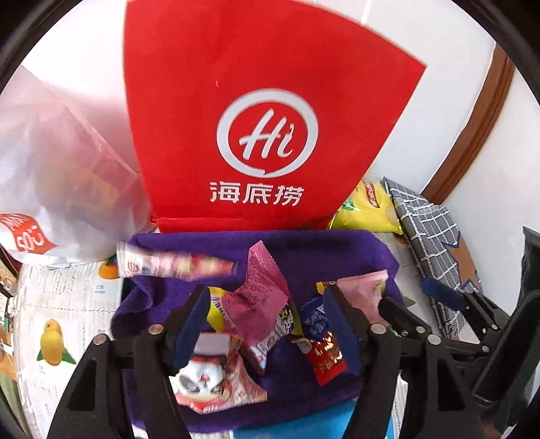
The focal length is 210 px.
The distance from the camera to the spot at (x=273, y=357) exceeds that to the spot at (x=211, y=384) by 90 millimeters.
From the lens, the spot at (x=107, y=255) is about 204 millimeters away.
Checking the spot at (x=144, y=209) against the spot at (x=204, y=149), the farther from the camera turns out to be the spot at (x=144, y=209).
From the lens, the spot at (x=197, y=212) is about 218 millimeters away.
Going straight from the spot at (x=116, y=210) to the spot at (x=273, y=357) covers 237 millimeters.
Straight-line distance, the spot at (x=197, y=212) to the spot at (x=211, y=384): 171 millimeters.
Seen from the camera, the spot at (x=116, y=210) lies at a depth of 188 millimeters.
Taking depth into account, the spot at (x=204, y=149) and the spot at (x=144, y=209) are 141 millimeters apart.
